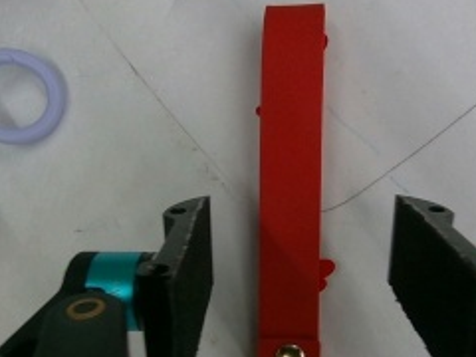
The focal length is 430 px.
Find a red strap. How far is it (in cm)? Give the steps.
Location: (290, 278)
Edges: (259, 204), (319, 205)
Apparent size = √((319 − 259)² + (205 − 204)²) = 60 px
Actual size ≈ 1.5 cm
Depth = focal length × actual size / apparent size = 430 × 1.5 / 60 = 10.8 cm
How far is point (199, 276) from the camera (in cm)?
8.8
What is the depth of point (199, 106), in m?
0.13
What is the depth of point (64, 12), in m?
0.13
